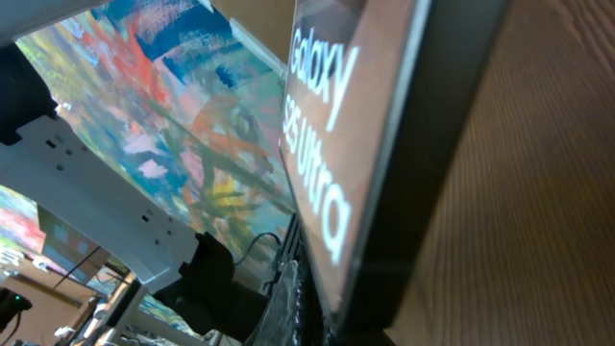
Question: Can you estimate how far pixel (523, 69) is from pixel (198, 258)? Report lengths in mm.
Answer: 448 millimetres

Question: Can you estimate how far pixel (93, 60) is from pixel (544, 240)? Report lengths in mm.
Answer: 1190 millimetres

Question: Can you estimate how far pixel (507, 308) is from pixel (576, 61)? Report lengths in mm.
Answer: 263 millimetres

